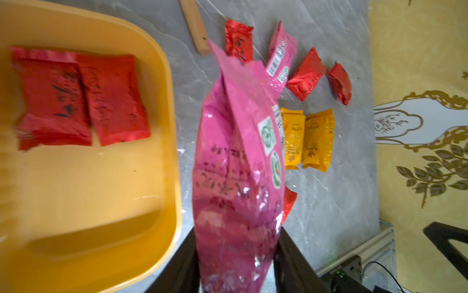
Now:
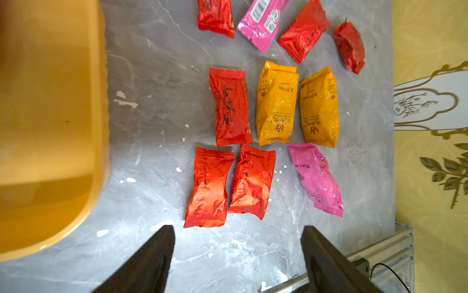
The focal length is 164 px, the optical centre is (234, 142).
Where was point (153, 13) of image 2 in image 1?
[193, 75]
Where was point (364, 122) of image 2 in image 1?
[352, 141]
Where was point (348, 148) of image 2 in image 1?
[341, 164]
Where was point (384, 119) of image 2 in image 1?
[367, 137]
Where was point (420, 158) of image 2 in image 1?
[397, 167]
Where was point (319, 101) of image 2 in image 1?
[320, 132]
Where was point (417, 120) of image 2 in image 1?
[393, 135]
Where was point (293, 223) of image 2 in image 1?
[302, 232]
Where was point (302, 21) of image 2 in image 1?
[304, 70]
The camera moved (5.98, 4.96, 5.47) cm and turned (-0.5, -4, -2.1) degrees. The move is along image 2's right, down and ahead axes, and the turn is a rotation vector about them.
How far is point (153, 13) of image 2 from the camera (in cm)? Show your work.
Same point in image 1: (193, 75)
Lens distortion: small, but non-square pixels can throw off triangulation
Estimated depth ≈ 20.8 cm
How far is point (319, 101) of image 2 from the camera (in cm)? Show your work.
Same point in image 1: (320, 132)
Lens distortion: small
Without the rotation = (320, 132) rotated by (0.5, 4, 2.1) degrees = (336, 134)
Disparity in y = 134 − 101 = 33 px
Pixels from centre = 134 − 142 = -8 px
Depth = (focal length × move down − pixels from centre × move ahead) / disparity = (164 × 4.96 − (-8) × 5.47) / 33 = (813.44 − (-43.76)) / 33 = 857.2 / 33 = 26.0 cm
